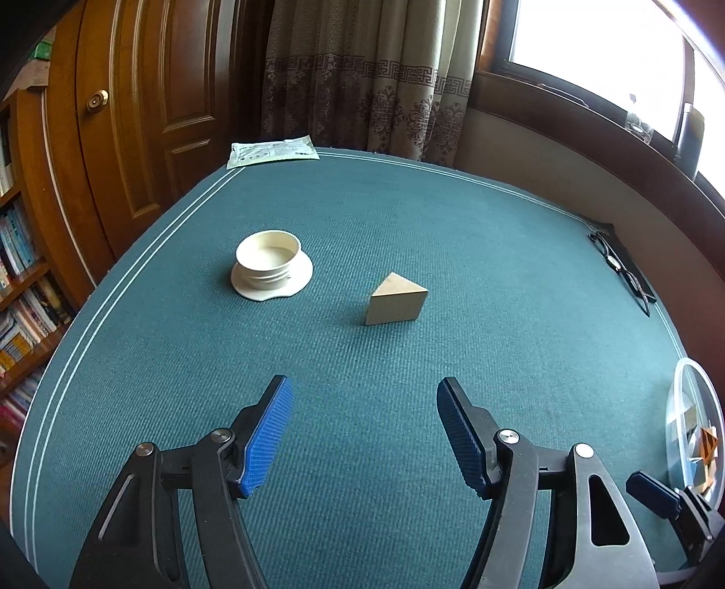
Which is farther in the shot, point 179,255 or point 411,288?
point 179,255

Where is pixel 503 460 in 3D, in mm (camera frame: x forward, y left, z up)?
(66, -42, -45)

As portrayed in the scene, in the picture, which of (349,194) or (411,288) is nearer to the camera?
(411,288)

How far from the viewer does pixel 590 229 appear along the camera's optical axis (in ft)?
1.256

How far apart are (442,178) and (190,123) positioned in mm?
816

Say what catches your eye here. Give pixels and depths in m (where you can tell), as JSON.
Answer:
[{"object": "plastic packet", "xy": [272, 152], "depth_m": 0.381}, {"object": "white round cap", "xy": [271, 263]}, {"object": "tan wooden wedge block", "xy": [395, 301], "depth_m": 0.174}]

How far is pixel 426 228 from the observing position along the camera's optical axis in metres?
0.279

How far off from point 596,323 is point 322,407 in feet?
0.922

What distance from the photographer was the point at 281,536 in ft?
0.311

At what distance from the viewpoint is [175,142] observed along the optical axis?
0.625m

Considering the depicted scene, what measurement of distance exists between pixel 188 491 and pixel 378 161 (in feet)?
1.514

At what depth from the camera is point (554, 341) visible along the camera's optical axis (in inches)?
7.67

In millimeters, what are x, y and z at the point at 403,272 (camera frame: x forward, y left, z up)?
(228, -34, 28)

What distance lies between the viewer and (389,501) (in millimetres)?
114

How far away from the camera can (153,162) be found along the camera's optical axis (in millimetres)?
613

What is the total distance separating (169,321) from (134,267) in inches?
3.71

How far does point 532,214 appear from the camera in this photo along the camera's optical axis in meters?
0.358

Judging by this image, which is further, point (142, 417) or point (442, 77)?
point (442, 77)
